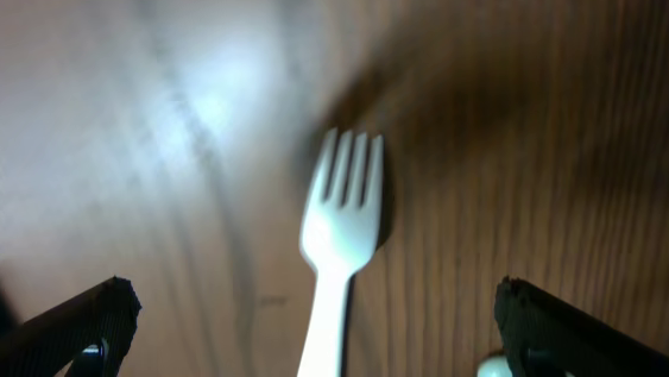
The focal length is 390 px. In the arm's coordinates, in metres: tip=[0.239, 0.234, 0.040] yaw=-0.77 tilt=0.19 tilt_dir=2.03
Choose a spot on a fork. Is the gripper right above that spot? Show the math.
Fork: at (341, 214)
Going straight down, the gripper lands at: (331, 215)
Offset right in the image ≈ 0.004 m
Offset up in the image ≈ -0.001 m
Image right, in the arm's axes = (cos(yaw), sin(yaw)) = (cos(-0.77), sin(-0.77)) = (0.718, -0.696)
Image up, in the arm's axes = (-sin(yaw), cos(yaw)) = (0.696, 0.718)
Move = offset right × image right + offset up × image up = 0.004 × (0.718, -0.696) + (-0.001) × (0.696, 0.718) = (0.002, -0.004) m
Target = tip + move = (0.239, 0.234) + (0.002, -0.004) = (0.241, 0.230) m
Length of the move = √(0.002² + (-0.004)²) = 0.004 m
Lined up (within 0.02 m)? 0.004 < 0.02, so yes
